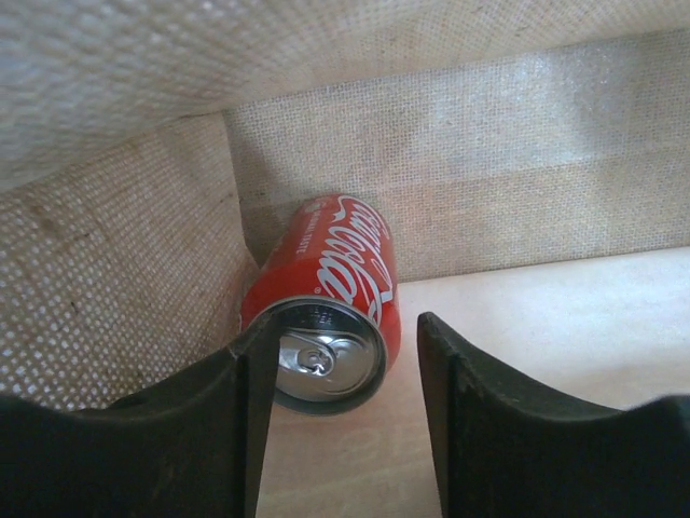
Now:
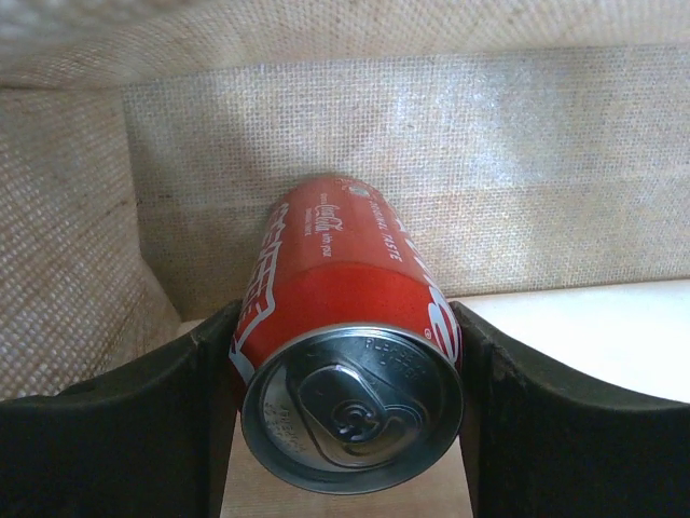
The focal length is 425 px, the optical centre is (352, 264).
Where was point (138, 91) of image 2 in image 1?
[239, 116]
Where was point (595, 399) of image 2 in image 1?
on the gripper
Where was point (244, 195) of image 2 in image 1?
[318, 189]
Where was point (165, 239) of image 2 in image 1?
[261, 226]
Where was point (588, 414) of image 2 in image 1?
on the gripper
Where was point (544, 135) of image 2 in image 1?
[569, 119]
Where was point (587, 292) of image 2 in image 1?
[624, 258]
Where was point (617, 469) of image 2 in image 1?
on the gripper
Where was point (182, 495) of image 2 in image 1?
on the gripper
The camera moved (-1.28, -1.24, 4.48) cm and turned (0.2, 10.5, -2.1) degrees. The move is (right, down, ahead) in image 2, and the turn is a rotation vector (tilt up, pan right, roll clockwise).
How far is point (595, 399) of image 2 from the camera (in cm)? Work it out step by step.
Match in image 1: it moves with the camera, so can't triangulate
Depth by eye ≈ 6.4 cm
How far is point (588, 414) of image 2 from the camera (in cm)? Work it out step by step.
Match in image 1: it moves with the camera, so can't triangulate
Depth by eye ≈ 6.1 cm
